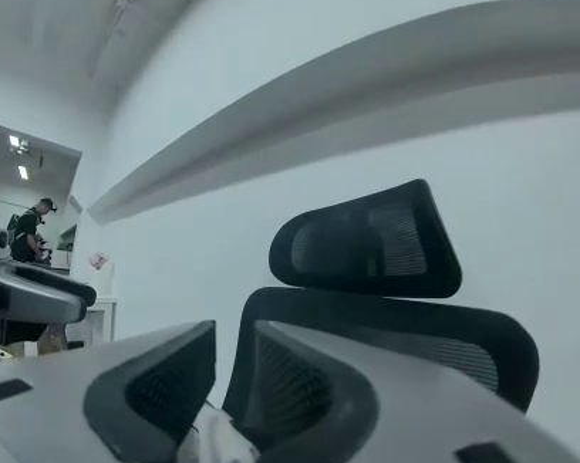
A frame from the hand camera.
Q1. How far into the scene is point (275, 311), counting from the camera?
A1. 18 inches.

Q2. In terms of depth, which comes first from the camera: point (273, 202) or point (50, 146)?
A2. Point (273, 202).

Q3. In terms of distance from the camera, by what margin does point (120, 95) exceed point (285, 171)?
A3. 42 inches.

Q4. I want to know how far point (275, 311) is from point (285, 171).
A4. 14 inches.

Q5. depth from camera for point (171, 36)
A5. 41 inches.

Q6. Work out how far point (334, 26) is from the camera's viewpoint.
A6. 13 inches.

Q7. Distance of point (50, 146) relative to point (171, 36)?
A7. 69 inches.

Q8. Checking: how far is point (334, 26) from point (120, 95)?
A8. 103 inches.

